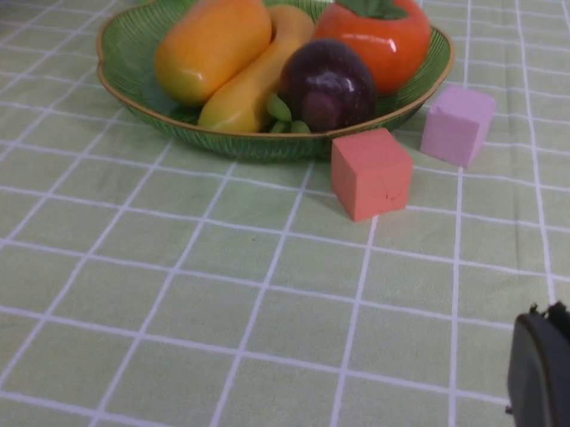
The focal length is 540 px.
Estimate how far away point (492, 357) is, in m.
0.248
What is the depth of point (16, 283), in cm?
27.2
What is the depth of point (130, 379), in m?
0.235
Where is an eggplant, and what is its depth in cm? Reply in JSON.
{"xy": [328, 89], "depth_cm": 32.0}
